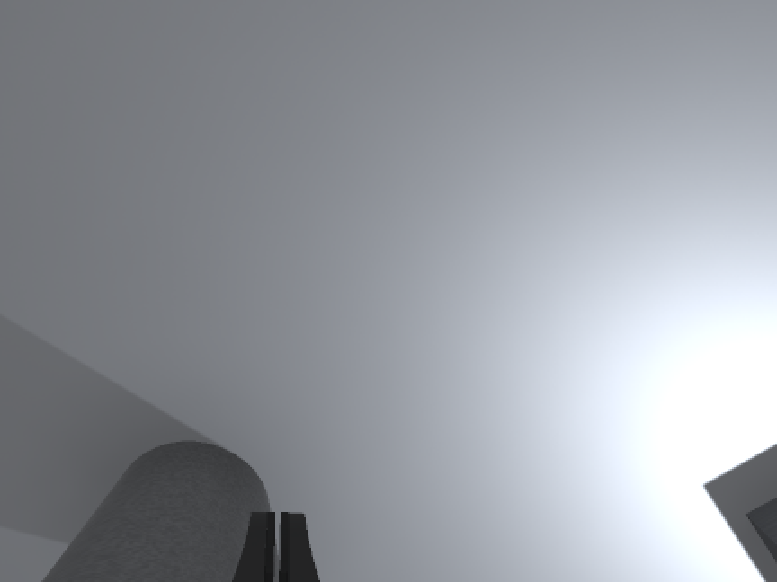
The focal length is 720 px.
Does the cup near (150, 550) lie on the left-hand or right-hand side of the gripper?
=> left
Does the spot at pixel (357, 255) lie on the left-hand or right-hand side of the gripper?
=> right
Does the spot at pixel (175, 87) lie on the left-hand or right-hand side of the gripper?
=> left
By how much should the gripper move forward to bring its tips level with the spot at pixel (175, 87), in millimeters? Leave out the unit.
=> 96
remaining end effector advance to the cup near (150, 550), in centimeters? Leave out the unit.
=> 2.3
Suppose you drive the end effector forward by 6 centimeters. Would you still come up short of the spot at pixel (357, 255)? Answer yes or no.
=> Yes.
